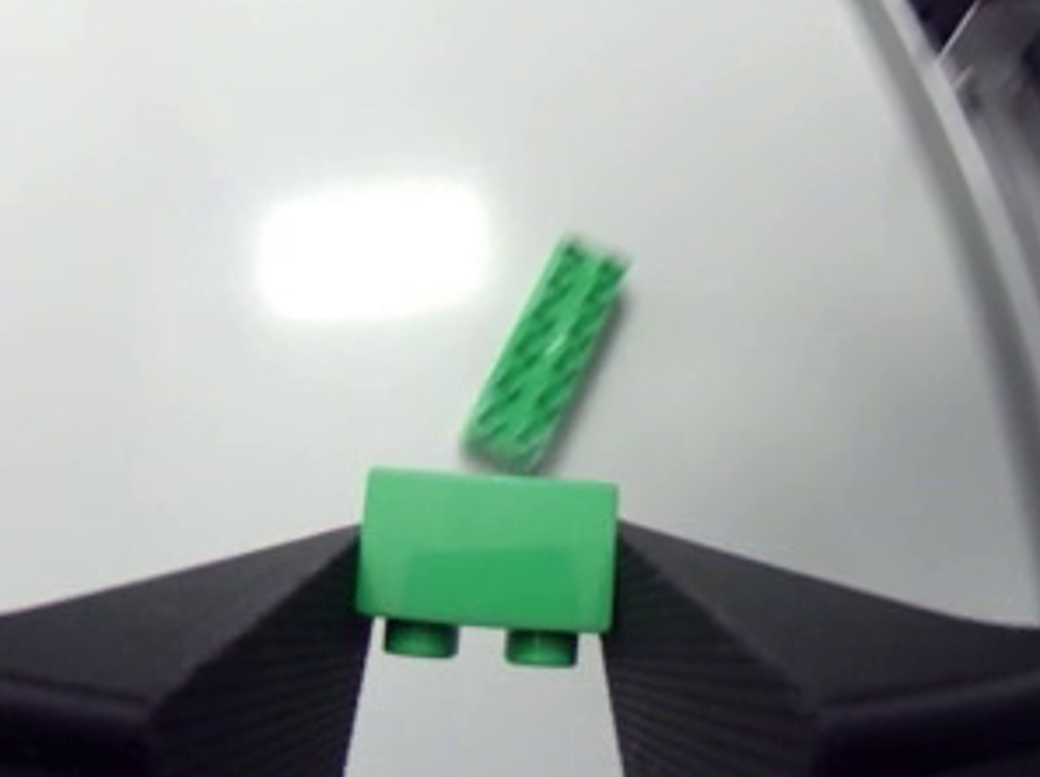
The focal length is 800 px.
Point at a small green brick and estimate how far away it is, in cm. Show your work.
Pixel: (488, 547)
Edges: (482, 625), (491, 478)
Span in pixels = √((491 − 482)² + (625 − 478)²) = 147 px
Real span ≈ 1.8 cm
Depth = focal length × real span ÷ span in pixels = 800 × 1.8 ÷ 147 = 9.8 cm
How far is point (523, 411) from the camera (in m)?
0.296
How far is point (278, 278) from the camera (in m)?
0.335
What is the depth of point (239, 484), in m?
0.299
